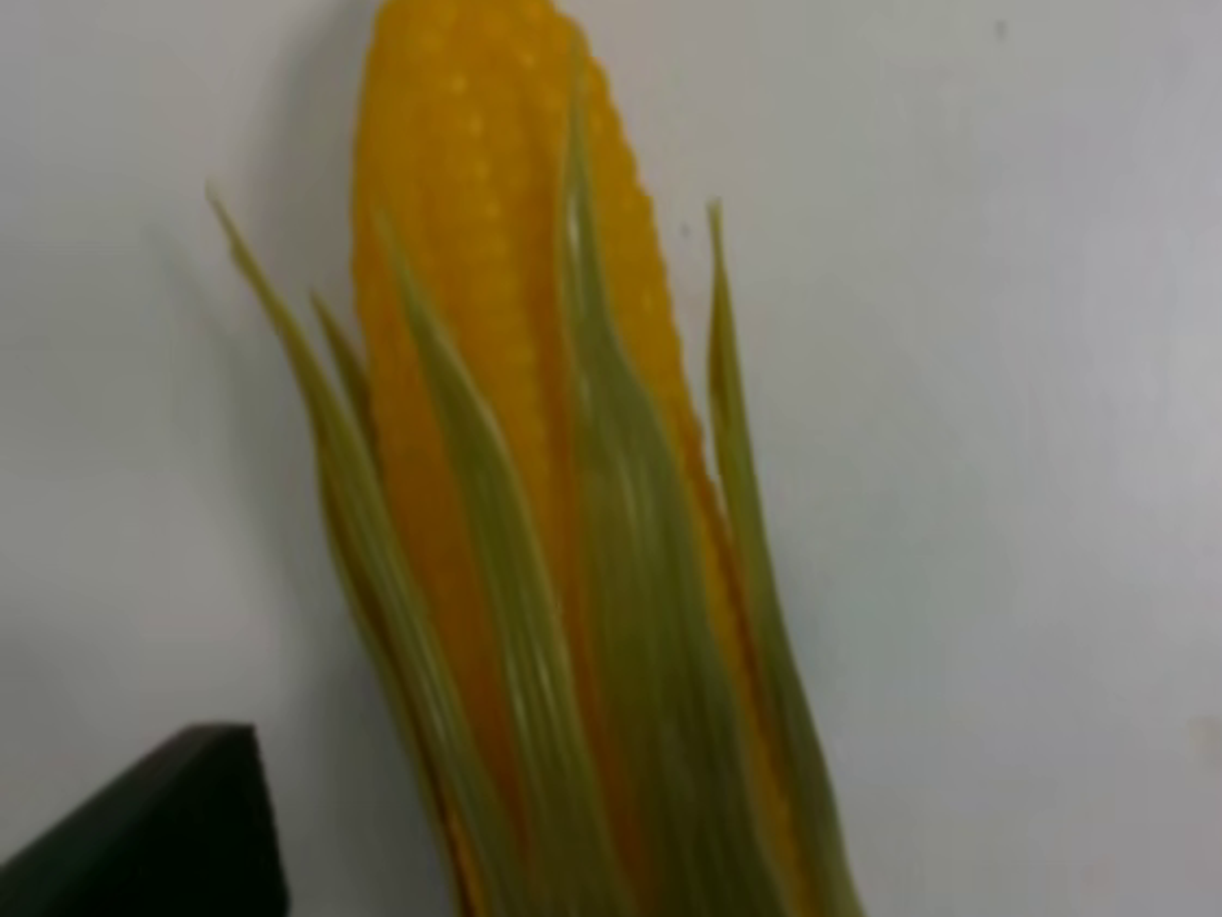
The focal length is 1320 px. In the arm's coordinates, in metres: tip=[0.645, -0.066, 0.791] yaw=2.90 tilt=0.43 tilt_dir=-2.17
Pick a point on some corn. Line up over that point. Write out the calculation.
Corn: at (554, 549)
Spot straight below the gripper: (719, 735)
Offset right in the image ≈ -0.016 m
Offset up in the image ≈ 0.020 m
Image right, in the arm's axes = (cos(yaw), sin(yaw)) = (cos(2.90), sin(2.90)) = (-0.971, 0.239)
Image up, in the arm's axes = (-sin(yaw), cos(yaw)) = (-0.239, -0.971)
Move = offset right × image right + offset up × image up = -0.016 × (-0.971, 0.239) + 0.020 × (-0.239, -0.971) = (0.011, -0.023) m
Target = tip + move = (0.645, -0.066) + (0.011, -0.023) = (0.656, -0.089) m
Distance to move = √(0.011² + (-0.023)²) = 0.025 m
Lined up before the move (within 0.02 m)? 0.025 ≥ 0.02, so no
